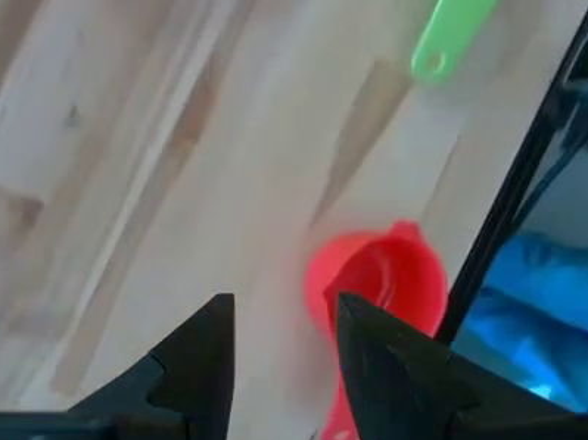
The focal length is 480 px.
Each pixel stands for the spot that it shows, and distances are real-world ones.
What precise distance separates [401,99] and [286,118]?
82mm

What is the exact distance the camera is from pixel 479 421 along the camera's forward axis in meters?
0.057

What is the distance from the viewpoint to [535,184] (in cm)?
36.9

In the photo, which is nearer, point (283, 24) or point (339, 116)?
point (283, 24)

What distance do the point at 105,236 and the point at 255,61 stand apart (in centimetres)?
13.5

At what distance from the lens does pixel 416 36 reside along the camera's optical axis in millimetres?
321

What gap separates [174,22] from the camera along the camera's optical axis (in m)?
0.263

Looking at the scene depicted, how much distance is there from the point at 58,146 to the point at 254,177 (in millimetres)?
112

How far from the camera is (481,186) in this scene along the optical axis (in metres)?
0.356

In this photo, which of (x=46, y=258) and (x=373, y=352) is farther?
(x=46, y=258)

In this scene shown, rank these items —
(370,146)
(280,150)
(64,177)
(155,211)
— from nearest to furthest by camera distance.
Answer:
1. (64,177)
2. (155,211)
3. (280,150)
4. (370,146)

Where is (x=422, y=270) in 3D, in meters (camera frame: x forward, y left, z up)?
(0.294, -0.076, -0.030)

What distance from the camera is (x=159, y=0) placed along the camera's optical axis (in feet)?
0.848

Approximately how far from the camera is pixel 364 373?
0.290 ft

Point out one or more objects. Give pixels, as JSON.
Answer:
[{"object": "red cup", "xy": [378, 292]}]

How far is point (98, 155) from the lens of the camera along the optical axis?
0.256m

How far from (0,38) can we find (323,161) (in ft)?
0.631

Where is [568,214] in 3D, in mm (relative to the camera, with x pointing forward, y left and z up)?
(1573, -850, 17)
